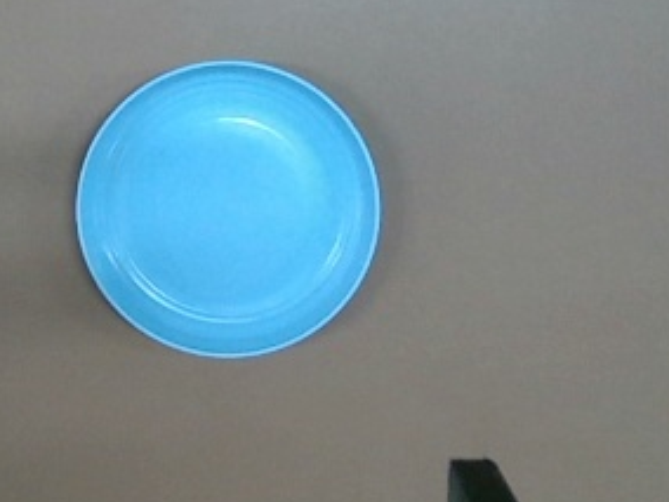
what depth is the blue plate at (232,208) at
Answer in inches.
The camera is 23.9 inches from the blue plate at (232,208).
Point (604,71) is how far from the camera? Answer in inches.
I'd say 24.2 inches.
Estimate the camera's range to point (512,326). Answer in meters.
Point (512,326) sits about 0.654 meters away.
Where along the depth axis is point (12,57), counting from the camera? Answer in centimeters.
57.4 centimeters, roughly.
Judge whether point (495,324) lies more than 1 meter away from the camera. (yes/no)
No.
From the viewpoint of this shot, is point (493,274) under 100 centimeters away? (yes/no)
Yes.
